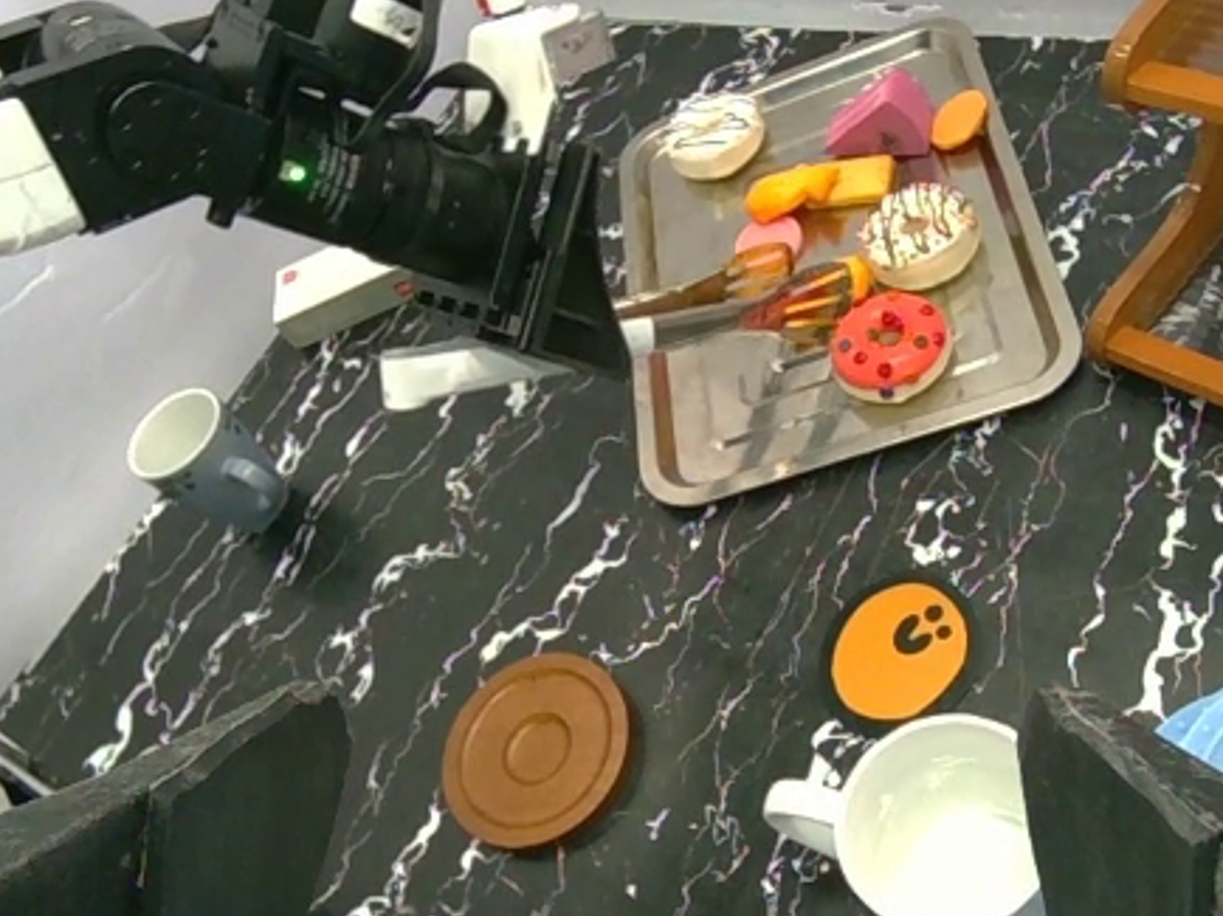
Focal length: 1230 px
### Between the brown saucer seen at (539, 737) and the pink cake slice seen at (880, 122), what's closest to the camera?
the brown saucer

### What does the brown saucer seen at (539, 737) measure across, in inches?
4.2 in

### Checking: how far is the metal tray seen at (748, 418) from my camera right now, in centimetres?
72.2 cm

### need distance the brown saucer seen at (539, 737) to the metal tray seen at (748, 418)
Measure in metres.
0.221 m

